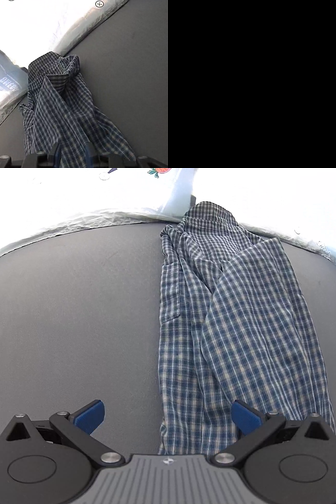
| the pale printed sheet at (25, 16) rearward offset from the checked shirt at (61, 111) | 17cm |
| camera-to-surface at (72, 118) distance | 29cm |
| the pale printed sheet at (25, 16) → the checked shirt at (61, 111) length | 35cm |
